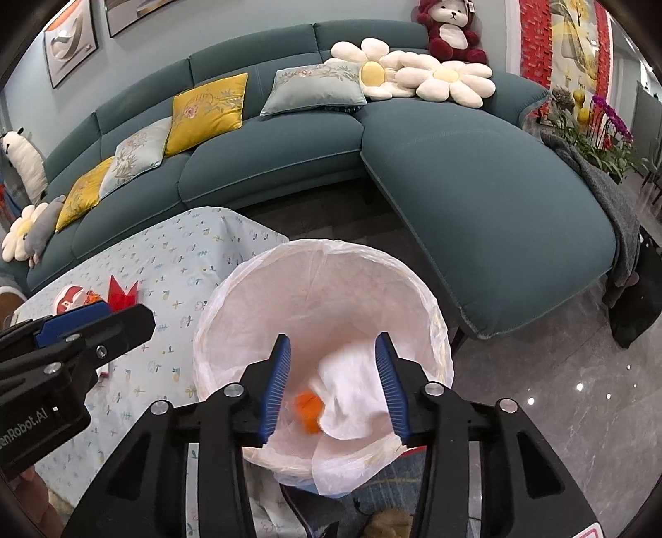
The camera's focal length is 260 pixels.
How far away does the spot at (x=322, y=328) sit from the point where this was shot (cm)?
39.9
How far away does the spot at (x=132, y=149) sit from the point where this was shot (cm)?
81.0
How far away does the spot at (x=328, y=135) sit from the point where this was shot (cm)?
78.7
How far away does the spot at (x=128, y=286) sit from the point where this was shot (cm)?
34.8
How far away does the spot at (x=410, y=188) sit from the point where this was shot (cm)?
54.2
